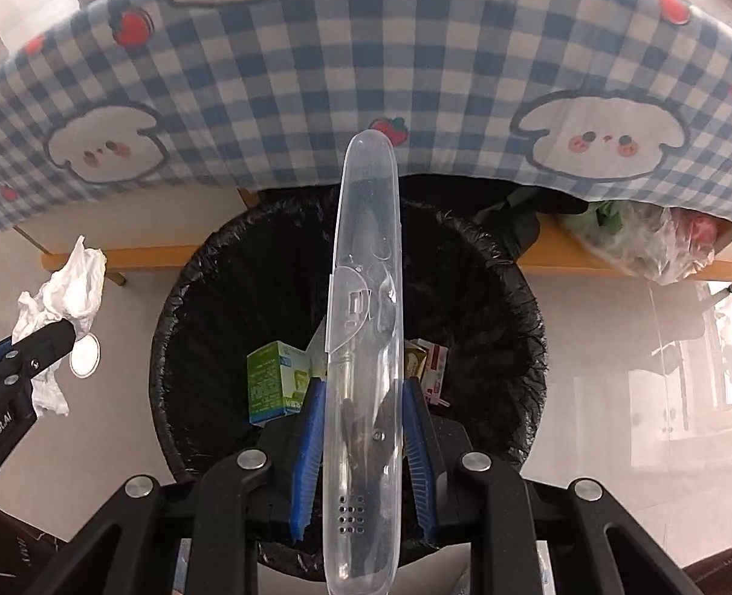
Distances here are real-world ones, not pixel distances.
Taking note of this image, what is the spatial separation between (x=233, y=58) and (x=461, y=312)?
26.2 centimetres

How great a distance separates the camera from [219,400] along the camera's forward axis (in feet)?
0.998

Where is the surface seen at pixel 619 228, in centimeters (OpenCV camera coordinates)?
(25.6, -6.9, 30.8)

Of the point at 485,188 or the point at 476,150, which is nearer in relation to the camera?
the point at 476,150

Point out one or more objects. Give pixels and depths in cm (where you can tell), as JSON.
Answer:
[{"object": "green box", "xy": [276, 383], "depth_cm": 33.7}, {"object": "clear plastic toothbrush case", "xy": [364, 364]}]

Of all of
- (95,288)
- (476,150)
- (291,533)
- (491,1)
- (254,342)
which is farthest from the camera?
(254,342)

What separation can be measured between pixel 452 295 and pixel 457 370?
3.20 inches

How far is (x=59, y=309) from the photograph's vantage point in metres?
0.143

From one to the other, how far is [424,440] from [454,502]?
2.0 centimetres

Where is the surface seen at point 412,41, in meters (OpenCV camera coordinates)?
(0.022, -0.120, 0.144)

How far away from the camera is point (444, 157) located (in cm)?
22.1

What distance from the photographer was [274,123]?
19.7 centimetres

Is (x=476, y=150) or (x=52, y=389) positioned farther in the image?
(x=476, y=150)

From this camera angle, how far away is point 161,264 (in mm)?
401

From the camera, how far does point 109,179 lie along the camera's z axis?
233 mm

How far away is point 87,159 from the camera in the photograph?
207 millimetres

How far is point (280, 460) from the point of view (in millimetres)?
78

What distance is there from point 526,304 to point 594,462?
0.363 meters
